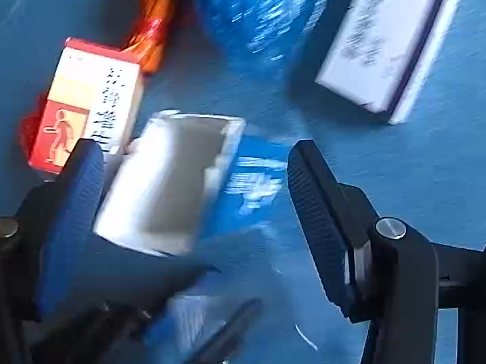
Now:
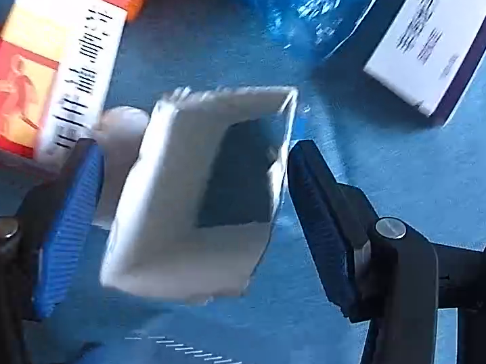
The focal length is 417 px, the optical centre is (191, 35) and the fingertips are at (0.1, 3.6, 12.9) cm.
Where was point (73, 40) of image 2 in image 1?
[98, 93]
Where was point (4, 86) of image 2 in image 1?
[51, 130]
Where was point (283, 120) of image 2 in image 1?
[226, 138]
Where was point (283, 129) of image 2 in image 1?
[226, 144]
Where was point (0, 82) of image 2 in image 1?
[48, 128]
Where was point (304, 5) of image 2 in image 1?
[254, 39]
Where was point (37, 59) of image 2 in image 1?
[73, 109]
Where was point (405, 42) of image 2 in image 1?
[349, 53]
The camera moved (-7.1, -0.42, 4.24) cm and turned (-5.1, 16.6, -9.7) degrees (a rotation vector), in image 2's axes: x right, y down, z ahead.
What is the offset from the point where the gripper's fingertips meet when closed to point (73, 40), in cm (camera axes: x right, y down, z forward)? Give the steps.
Match in image 1: (98, 93)
Lens distortion: small
With the camera's turn undone = (98, 93) rotated by (5.1, -16.6, 9.7) degrees = (-47, 31)
Shift in x = -47 - 73 = -120 px
Pixels from centre = -47 - 191 = -238 px
Depth = (focal length · move right - pixels from centre · move ahead) / shift = (417 · (-7.1) - (-238) · 4.24) / (-120) = (-2960.7 - (-1009.12)) / (-120) = -1951.58 / (-120) = 16.3 cm
Right of the camera = (x - centre x) · depth / focal length = (73 - 191) · 16.3 / 417 = -4.6 cm
Down from the camera = (y - centre y) · depth / focal length = (40 - 35) · 16.3 / 417 = 0.2 cm
From the fingertips = (right, down, depth) - fingertips = (-4.6, 0.2, 16.3) - (0.1, 3.6, 12.9) = (-4.7, -3.4, 3.4) cm
Between the fingers? no
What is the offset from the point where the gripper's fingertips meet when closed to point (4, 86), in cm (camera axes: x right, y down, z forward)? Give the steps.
Match in image 1: (51, 130)
Lens distortion: large, but it has little effect on this depth
With the camera's turn undone = (51, 130) rotated by (5.1, -16.6, 9.7) degrees = (-113, 64)
Shift in x = -113 - 4 = -117 px
Pixels from centre = -113 - 191 = -304 px
Depth = (focal length · move right - pixels from centre · move ahead) / shift = (417 · (-7.1) - (-304) · 4.24) / (-117) = (-2960.7 - (-1288.96)) / (-117) = -1671.74 / (-117) = 14.3 cm
Right of the camera ≈ -7.0 cm
Down from the camera ≈ 1.9 cm
From the fingertips = (right, down, depth) - fingertips = (-7.0, 1.9, 14.3) - (0.1, 3.6, 12.9) = (-7.1, -1.7, 1.4) cm
Between the fingers? no
